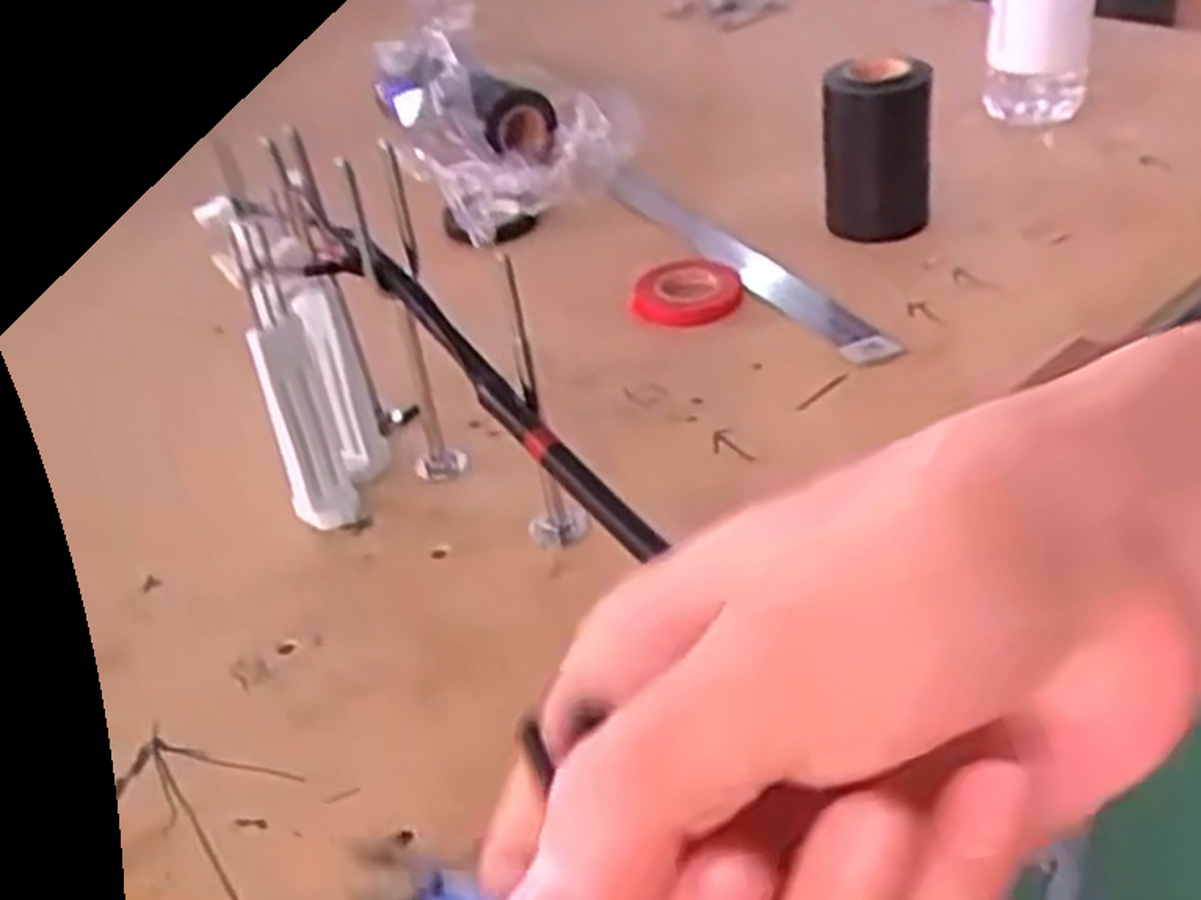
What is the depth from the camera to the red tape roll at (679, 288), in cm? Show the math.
Edge pixels: (629, 304), (742, 285)
Physical size across the line of sight ~ 6.4 cm
Apparent size = sqrt((742 - 629)**2 + (304 - 285)**2) = 115 px
Focal length ~ 1240 px
Distance = focal length * physical size / apparent size = 1240 * 6.4 / 115 = 69.0 cm
